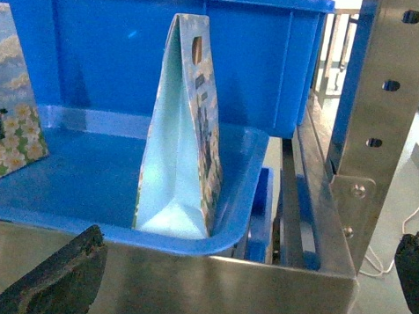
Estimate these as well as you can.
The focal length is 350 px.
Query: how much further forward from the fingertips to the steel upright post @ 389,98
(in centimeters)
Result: 18.3 cm
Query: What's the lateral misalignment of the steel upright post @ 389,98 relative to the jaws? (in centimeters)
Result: 11.8 cm right
